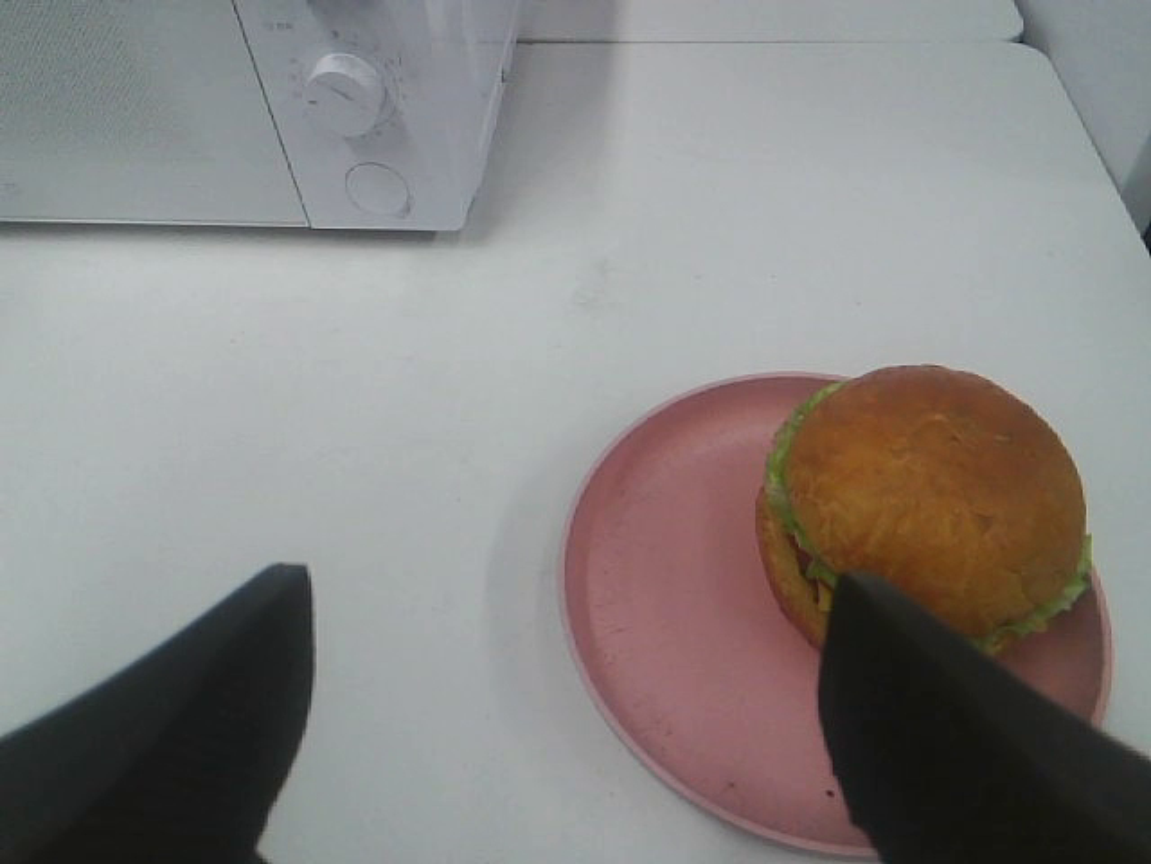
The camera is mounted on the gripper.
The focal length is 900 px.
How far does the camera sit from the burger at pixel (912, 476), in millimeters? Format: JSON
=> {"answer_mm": 298}
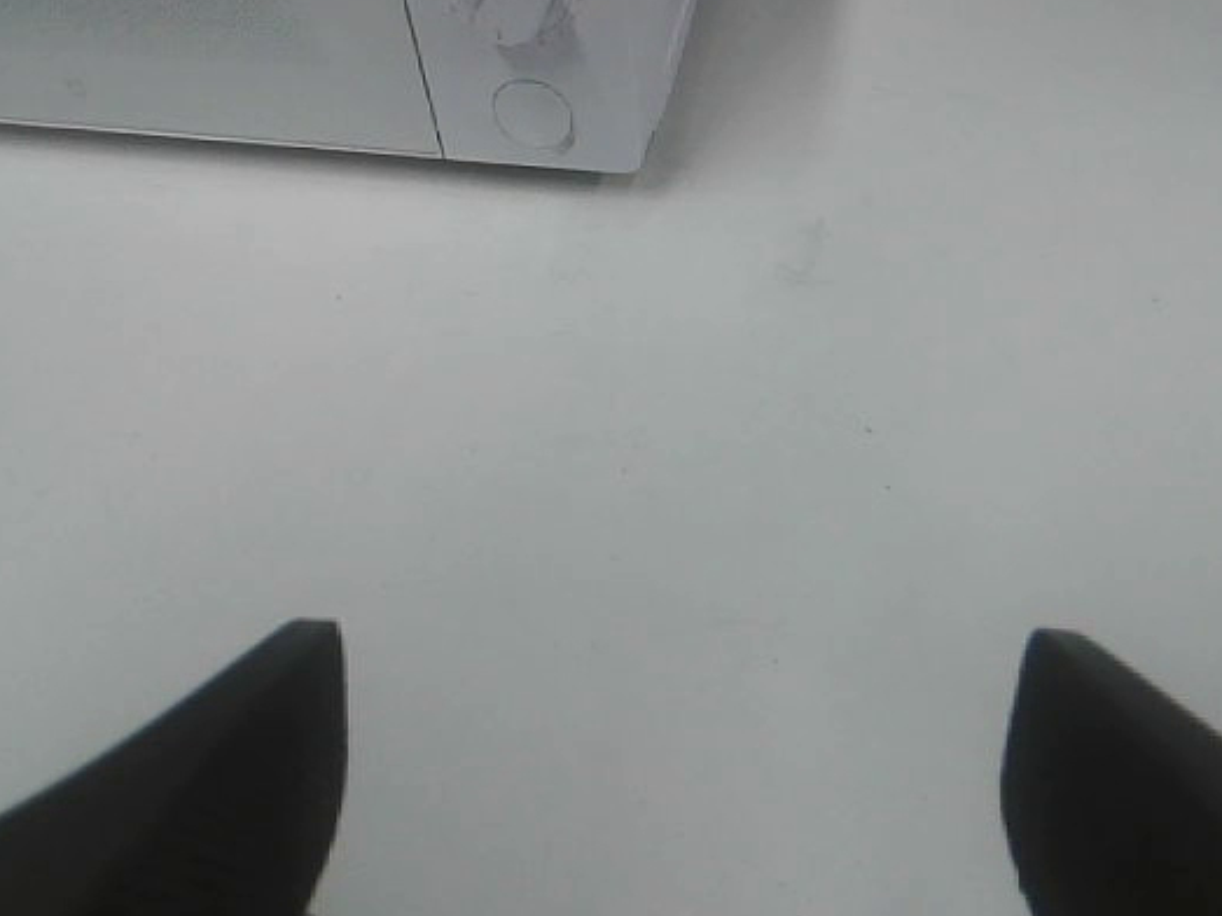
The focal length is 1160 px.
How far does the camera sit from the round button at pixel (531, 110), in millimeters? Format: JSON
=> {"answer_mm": 501}
